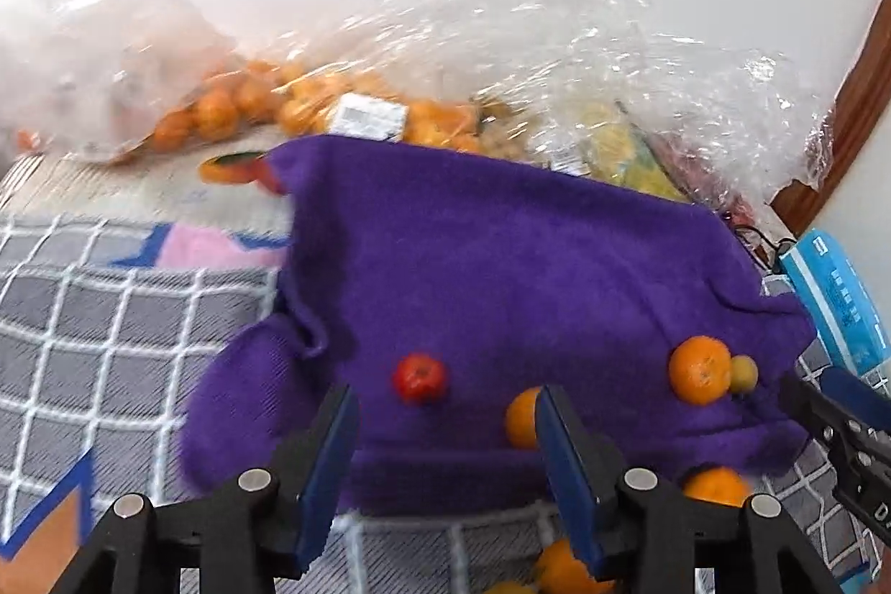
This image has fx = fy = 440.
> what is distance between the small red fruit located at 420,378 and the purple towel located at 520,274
They're about 11.1 cm apart.
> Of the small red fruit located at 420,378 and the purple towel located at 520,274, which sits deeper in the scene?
the purple towel
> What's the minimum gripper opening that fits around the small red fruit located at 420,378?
Something like 2.4 cm.
